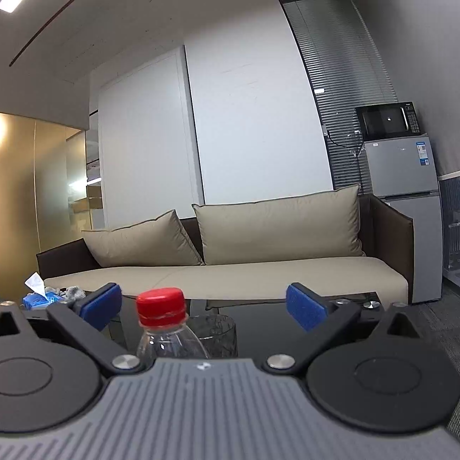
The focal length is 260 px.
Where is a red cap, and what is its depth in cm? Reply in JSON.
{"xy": [162, 306], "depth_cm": 12.7}
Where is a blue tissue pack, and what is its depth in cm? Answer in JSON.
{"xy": [38, 297], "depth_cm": 57.9}
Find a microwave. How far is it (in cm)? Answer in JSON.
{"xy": [386, 121], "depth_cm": 135.8}
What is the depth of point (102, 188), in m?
2.438
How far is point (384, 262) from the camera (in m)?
1.017
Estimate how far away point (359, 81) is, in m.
1.769
